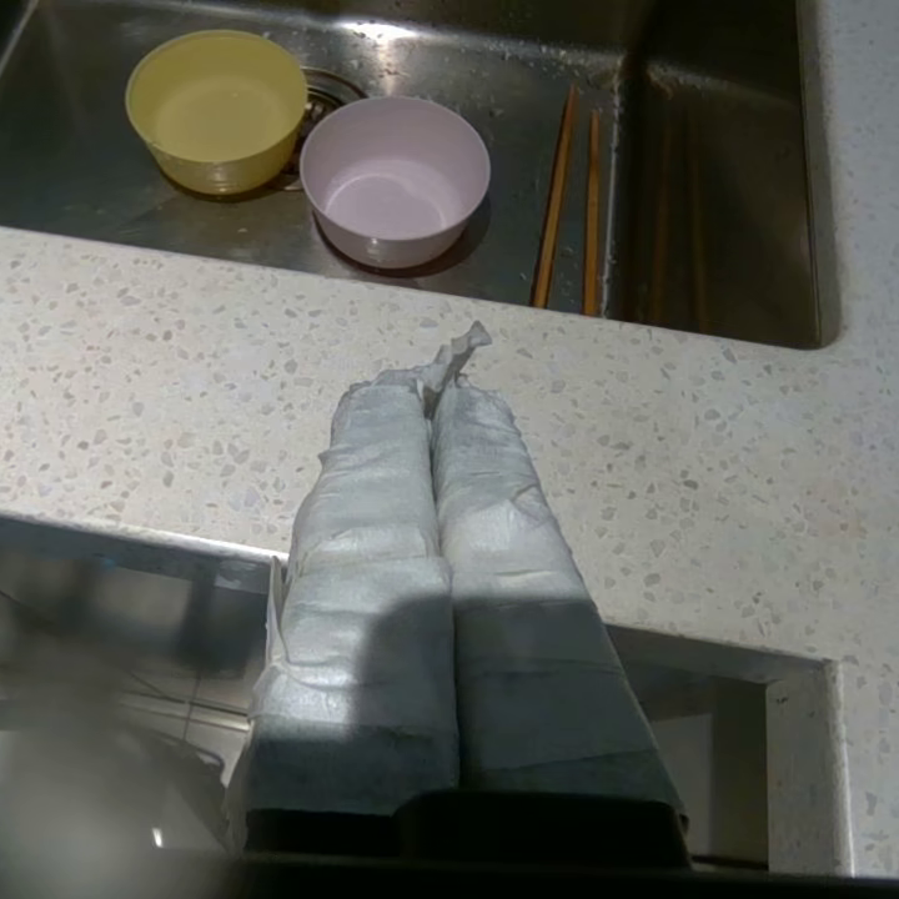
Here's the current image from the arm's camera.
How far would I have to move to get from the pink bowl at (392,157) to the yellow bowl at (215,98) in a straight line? approx 13.2 cm
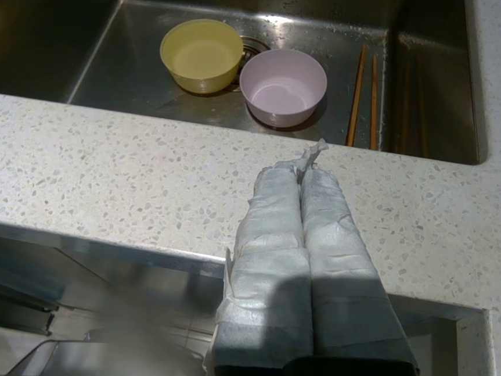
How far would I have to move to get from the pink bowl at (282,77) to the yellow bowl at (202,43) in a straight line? approx 13.5 cm
